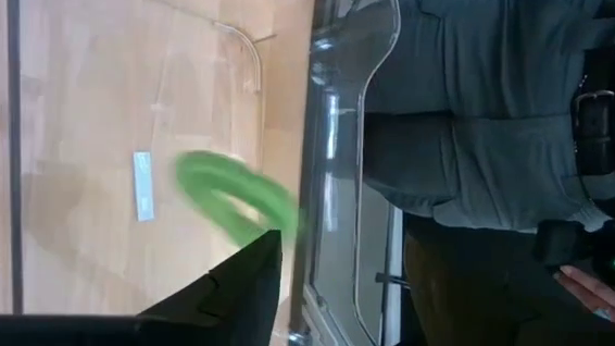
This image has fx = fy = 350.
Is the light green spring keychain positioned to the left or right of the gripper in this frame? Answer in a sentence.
For alignment with the light green spring keychain, the direction of travel is left.

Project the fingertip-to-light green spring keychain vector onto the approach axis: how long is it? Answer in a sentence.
In the gripper's forward direction, the gap from the tips to the light green spring keychain measures 137 millimeters.

